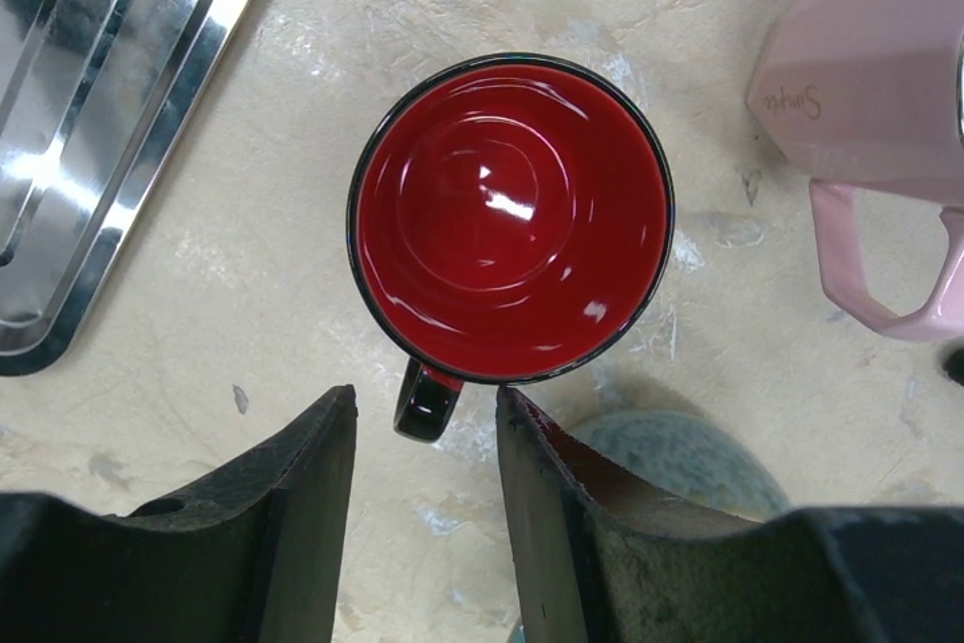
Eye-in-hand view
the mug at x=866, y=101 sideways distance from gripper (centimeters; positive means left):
-11.5
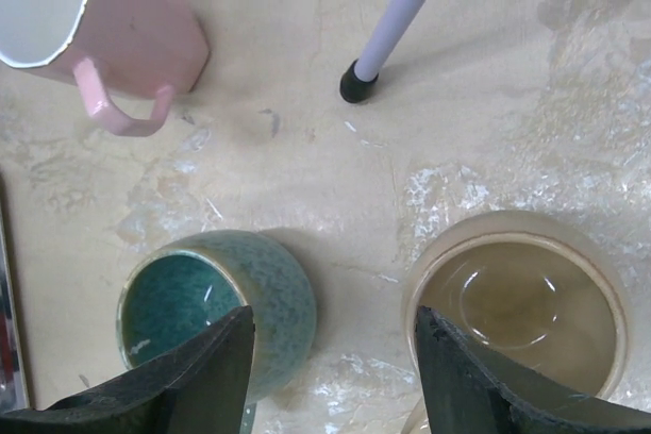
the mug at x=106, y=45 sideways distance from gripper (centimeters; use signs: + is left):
+11.6
